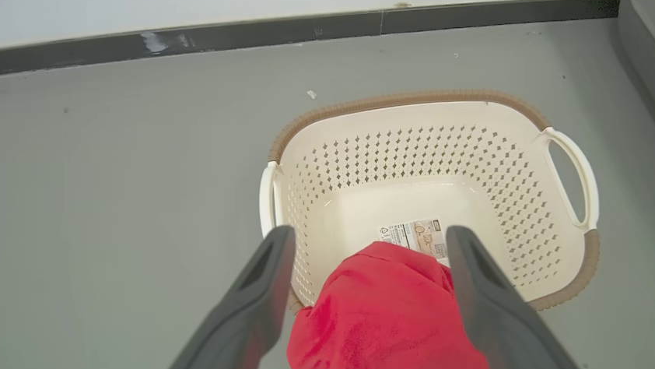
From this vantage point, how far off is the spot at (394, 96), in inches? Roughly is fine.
I'd estimate 15 inches.
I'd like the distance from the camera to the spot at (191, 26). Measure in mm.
Somewhere near 592 millimeters.
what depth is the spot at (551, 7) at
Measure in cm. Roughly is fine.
The camera is 60 centimeters from the spot at (551, 7).
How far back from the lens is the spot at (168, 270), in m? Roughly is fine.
0.48 meters or so.
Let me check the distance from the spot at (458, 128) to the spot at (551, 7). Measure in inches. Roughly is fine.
roughly 15 inches
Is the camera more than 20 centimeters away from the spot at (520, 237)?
Yes
